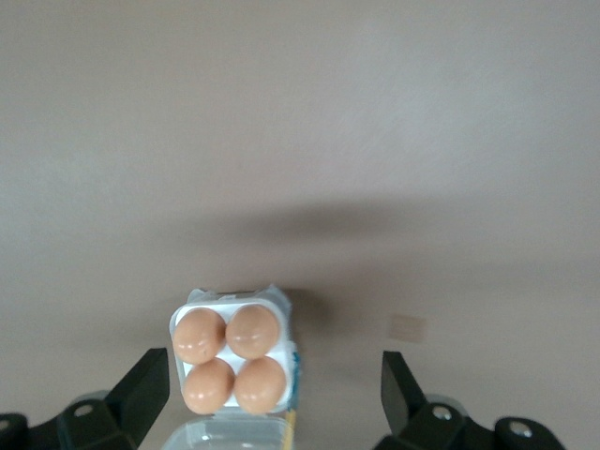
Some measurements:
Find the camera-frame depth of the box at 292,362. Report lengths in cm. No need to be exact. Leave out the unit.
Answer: 30
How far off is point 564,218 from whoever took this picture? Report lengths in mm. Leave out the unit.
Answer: 275
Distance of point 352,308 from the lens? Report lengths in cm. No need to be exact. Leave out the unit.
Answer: 31
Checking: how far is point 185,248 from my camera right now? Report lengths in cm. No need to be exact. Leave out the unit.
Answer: 33
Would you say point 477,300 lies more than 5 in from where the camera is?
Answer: Yes
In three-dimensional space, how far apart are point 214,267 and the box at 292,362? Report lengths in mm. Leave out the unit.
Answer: 109
